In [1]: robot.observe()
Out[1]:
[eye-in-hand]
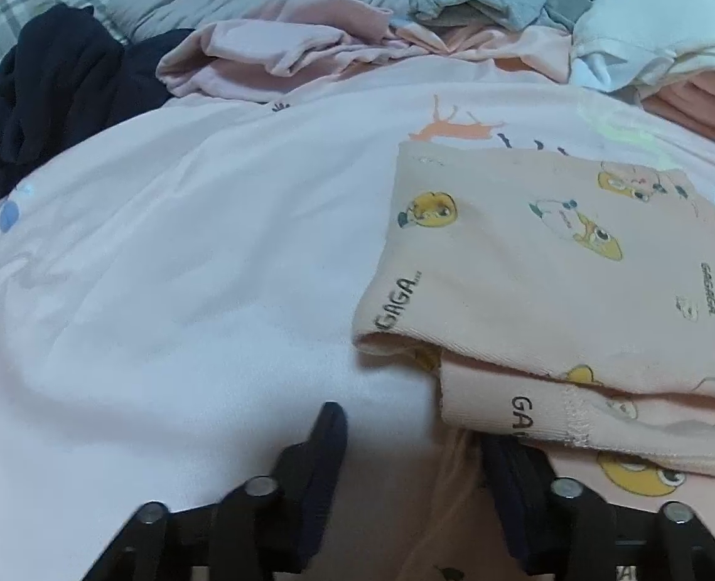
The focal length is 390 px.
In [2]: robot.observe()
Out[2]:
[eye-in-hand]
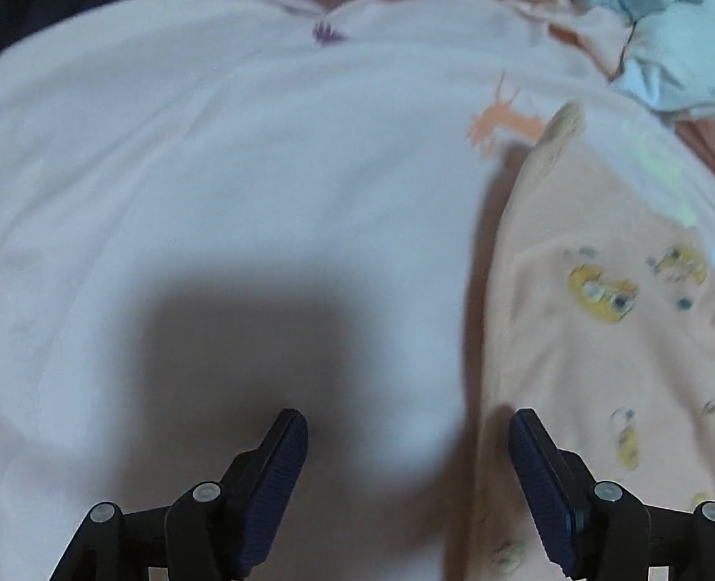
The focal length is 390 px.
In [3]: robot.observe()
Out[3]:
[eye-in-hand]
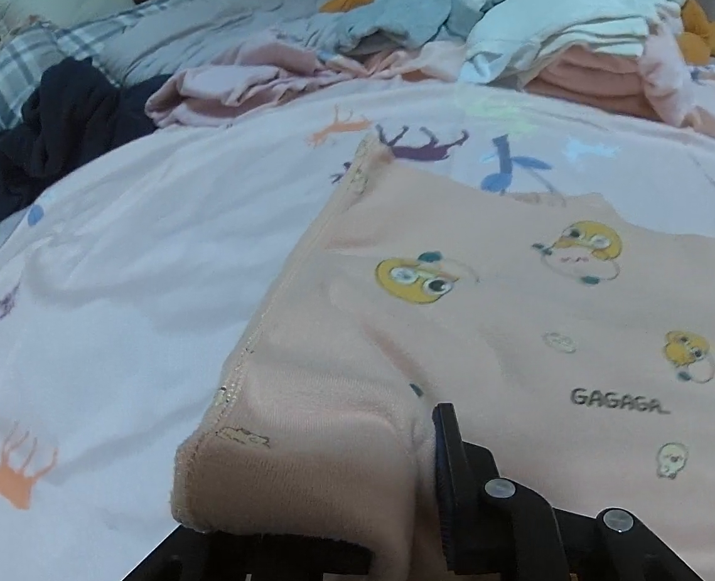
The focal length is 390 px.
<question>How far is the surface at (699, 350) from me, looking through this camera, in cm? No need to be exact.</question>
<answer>11 centimetres.</answer>
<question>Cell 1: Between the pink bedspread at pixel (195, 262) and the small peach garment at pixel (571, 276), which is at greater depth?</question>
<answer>The pink bedspread.</answer>
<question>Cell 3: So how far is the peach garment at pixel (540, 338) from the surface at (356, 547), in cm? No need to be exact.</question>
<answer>10 centimetres.</answer>
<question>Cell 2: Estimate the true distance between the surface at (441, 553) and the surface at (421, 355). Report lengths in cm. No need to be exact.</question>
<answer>7 centimetres.</answer>
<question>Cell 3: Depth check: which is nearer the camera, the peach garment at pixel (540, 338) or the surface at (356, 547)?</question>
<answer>The surface at (356, 547).</answer>
